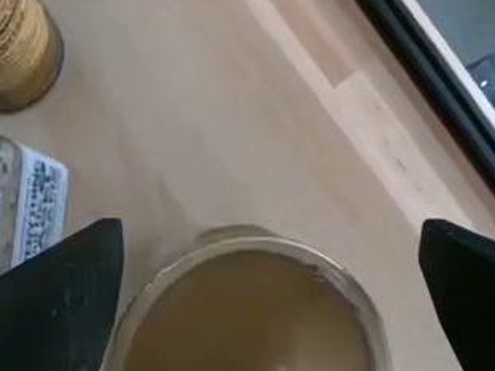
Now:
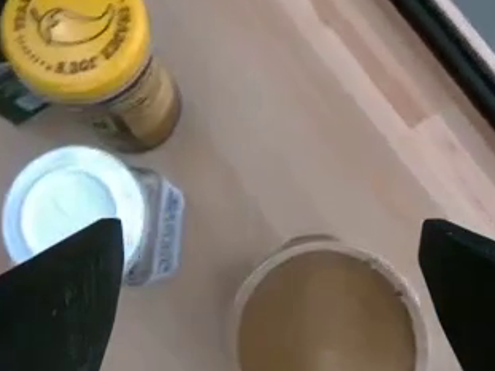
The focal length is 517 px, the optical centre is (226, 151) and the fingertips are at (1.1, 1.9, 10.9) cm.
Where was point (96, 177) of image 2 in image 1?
out of view
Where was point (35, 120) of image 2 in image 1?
out of view
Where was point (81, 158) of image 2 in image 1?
out of view
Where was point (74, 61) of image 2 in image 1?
out of view
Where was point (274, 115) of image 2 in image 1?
[183, 68]
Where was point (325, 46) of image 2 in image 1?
out of view
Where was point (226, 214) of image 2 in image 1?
[125, 196]
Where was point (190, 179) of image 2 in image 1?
[75, 150]
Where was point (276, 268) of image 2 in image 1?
[192, 270]
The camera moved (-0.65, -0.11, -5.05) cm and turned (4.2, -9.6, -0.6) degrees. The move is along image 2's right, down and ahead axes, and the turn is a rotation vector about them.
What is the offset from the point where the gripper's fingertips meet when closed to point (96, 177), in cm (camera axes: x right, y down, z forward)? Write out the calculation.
Match in image 1: out of view, so can't triangulate
Depth by eye ≈ 16.0 cm
Right of the camera = (x − centre x) × depth / focal length = (96 − 226) × 16.0 / 517 = -4.0 cm
Down from the camera = (y − centre y) × depth / focal length = (177 − 151) × 16.0 / 517 = 0.8 cm
Offset = (right, down, depth) − fingertips = (-4.0, 0.8, 16.0) − (1.1, 1.9, 10.9) = (-5.1, -1.1, 5.1) cm
Would closing now pinch that exact spot? no
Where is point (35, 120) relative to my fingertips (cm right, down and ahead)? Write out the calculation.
Match in image 1: out of view, so can't triangulate
Depth by eye ≈ 27.4 cm
Right of the camera = (x − centre x) × depth / focal length = (35 − 226) × 27.4 / 517 = -10.1 cm
Down from the camera = (y − centre y) × depth / focal length = (120 − 151) × 27.4 / 517 = -1.6 cm
Offset = (right, down, depth) − fingertips = (-10.1, -1.6, 27.4) − (1.1, 1.9, 10.9) = (-11.2, -3.5, 16.5) cm
Would closing now pinch that exact spot? no
